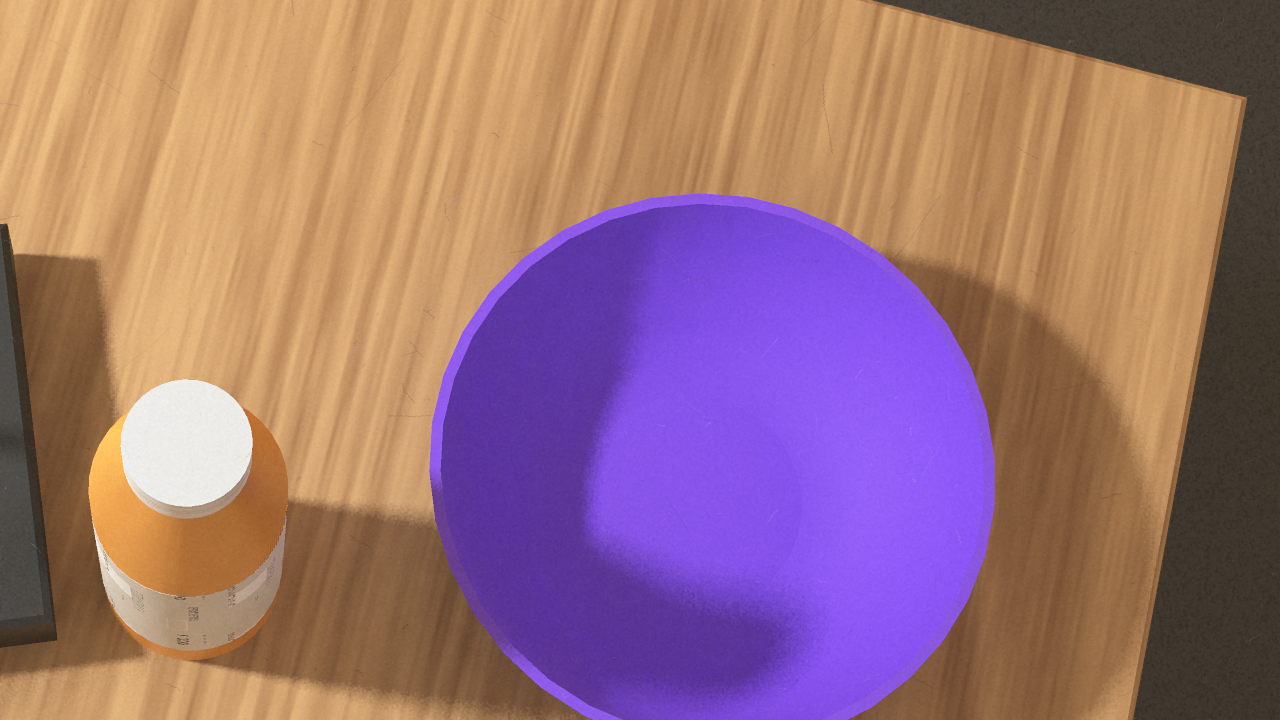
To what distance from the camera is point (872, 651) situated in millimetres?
888

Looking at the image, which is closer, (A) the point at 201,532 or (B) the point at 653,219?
(A) the point at 201,532

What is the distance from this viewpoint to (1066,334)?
94.8 cm

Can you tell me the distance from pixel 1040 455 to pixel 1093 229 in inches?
2.77

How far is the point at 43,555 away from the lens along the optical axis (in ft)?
2.845

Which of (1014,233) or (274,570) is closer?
(274,570)

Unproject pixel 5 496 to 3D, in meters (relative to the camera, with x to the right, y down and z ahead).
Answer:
(-0.167, 0.036, 0.869)

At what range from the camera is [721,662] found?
901 mm

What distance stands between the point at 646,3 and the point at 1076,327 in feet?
0.512

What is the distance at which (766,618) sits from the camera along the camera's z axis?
0.910 meters

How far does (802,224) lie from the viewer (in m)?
0.897

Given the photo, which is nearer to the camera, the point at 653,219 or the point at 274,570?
the point at 274,570

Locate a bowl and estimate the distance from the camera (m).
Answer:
(712, 466), 0.921 m

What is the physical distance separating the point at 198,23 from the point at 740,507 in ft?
0.681

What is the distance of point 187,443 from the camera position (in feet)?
2.480

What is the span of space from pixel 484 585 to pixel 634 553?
55mm

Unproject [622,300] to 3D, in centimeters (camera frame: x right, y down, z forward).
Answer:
(-0.5, -1.7, 91.5)

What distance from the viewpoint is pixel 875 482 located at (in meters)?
0.917
